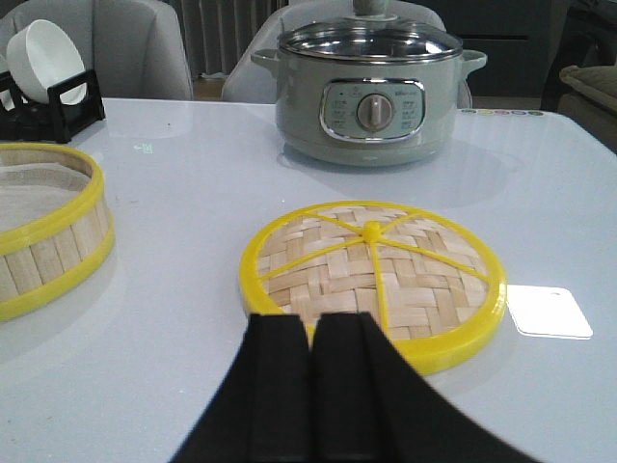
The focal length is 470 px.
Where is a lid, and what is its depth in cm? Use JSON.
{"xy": [373, 274], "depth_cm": 35.8}
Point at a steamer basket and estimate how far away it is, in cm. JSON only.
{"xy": [42, 227], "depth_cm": 36.0}
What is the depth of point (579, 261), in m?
0.436
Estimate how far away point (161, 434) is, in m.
0.279
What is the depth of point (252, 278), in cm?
37.9
